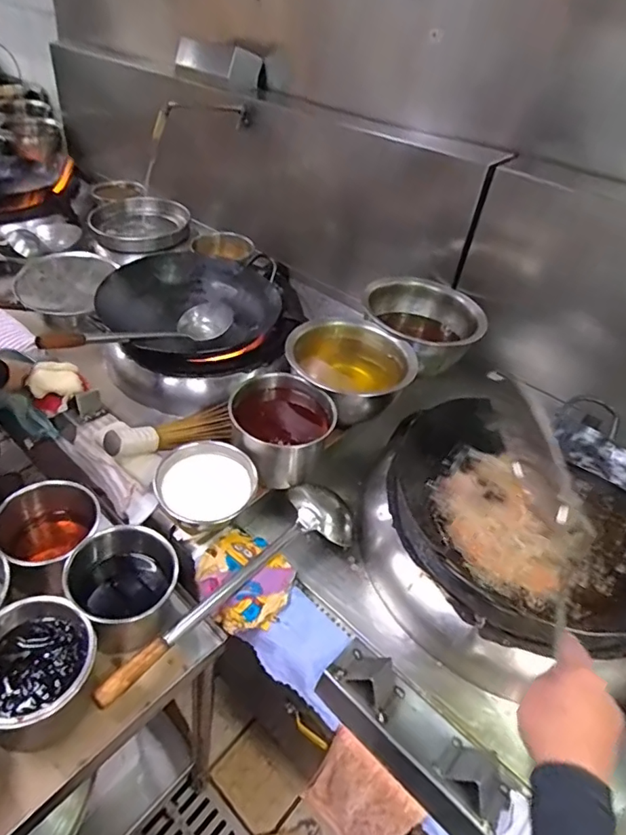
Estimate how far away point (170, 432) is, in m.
0.959
